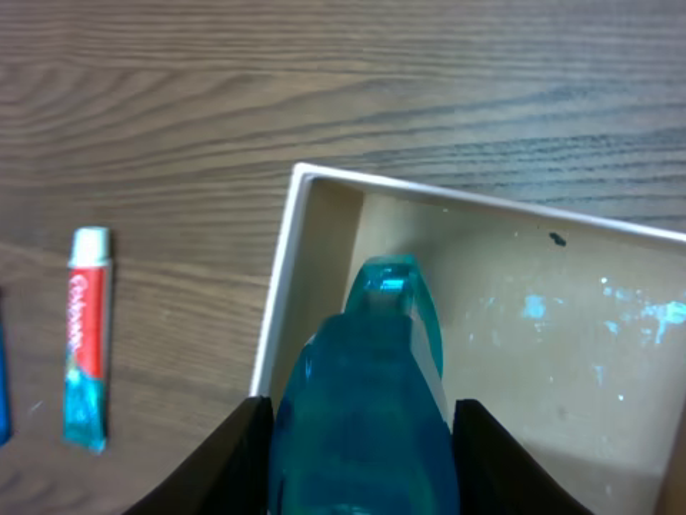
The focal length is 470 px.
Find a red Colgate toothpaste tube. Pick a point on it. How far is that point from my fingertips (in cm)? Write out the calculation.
Where the fingertips would meet: pixel (357, 426), depth ≈ 9.5 cm
Red Colgate toothpaste tube: pixel (92, 263), depth ≈ 28.4 cm
Ahead = object depth − fingertip depth = 28.4 − 9.5 = 18.9 cm
Right of the fingertips ≈ -16.4 cm
Down from the fingertips ≈ -3.0 cm
Total distance = √(ahead² + right² + down²) = √(18.9² + (-16.4)² + (-3.0)²) = 25.2 cm
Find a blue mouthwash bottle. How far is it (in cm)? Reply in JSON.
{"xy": [360, 441], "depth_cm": 7.4}
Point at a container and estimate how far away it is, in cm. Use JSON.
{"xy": [630, 331], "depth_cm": 23.1}
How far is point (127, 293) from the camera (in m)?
0.300
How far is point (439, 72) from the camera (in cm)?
25.0
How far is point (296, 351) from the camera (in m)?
0.195
